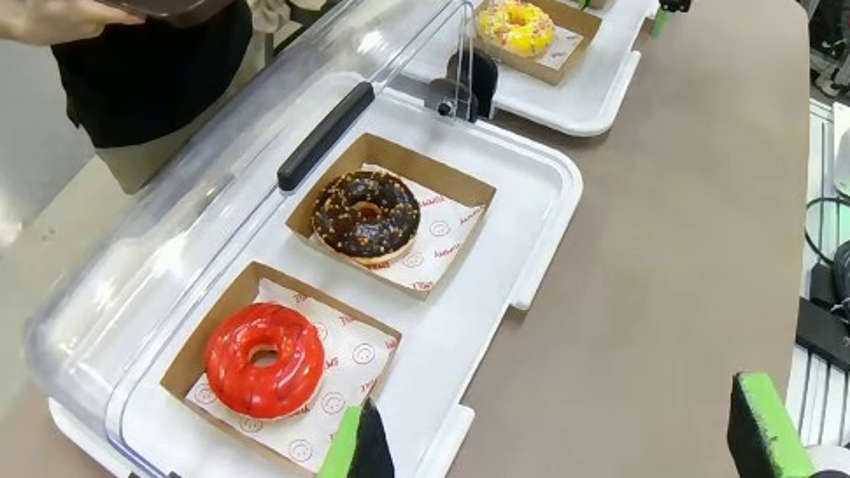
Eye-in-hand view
Is the chocolate donut at pixel [367, 212] narrow enough for the fingers, given they open to 0.04m? Yes or no?
no

The red donut at pixel [274, 391] is the goal: which vertical direction on screen gets the chocolate donut at pixel [367, 212] there?
down

